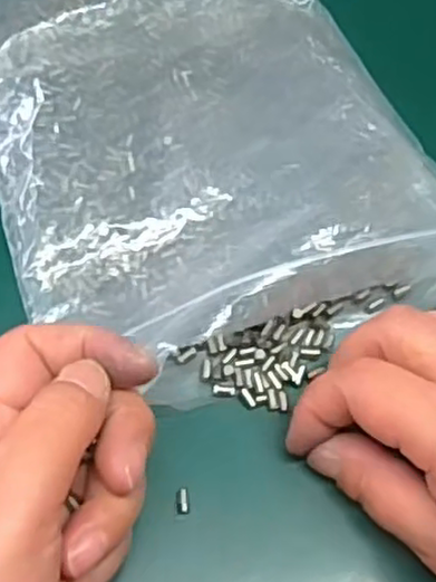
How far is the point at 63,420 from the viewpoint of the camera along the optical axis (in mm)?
206

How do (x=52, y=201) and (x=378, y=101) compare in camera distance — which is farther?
(x=378, y=101)

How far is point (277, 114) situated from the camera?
353 millimetres

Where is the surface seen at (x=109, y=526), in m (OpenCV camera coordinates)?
(-0.030, 0.066, 0.218)

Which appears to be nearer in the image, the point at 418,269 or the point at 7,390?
the point at 7,390

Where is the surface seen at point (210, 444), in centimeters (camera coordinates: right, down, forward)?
(-0.3, 5.4, 27.6)

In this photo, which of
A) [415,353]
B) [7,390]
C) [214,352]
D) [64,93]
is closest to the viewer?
[7,390]

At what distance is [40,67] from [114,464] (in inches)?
7.77

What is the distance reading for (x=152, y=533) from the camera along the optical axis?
0.258 meters

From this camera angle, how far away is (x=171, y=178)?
32.7cm

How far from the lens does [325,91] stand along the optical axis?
36.0 centimetres

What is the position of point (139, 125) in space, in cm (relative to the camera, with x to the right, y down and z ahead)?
(-3.5, -7.5, 34.0)

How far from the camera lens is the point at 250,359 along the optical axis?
0.291 meters

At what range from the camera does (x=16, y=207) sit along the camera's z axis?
30.2 centimetres

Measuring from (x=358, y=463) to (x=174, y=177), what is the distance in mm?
143

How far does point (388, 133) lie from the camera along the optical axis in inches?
13.69

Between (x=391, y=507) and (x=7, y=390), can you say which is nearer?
(x=7, y=390)

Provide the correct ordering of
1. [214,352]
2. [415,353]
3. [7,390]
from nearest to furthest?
[7,390], [415,353], [214,352]

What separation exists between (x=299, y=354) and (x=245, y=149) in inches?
4.03

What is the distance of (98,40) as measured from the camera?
1.157ft

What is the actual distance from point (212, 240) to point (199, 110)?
7.5cm

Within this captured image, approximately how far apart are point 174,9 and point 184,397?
20.0 centimetres
